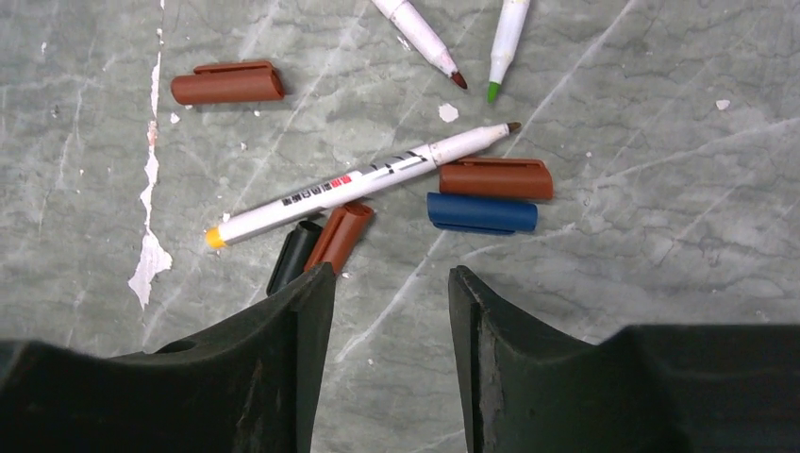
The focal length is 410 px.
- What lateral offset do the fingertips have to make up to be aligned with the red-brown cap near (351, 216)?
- Something like 1.6 cm left.
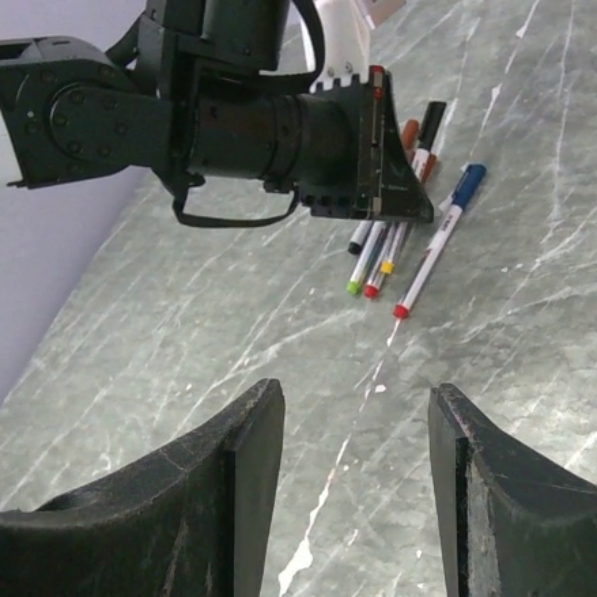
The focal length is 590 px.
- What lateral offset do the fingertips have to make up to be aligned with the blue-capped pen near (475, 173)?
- Something like 8.0 cm right.
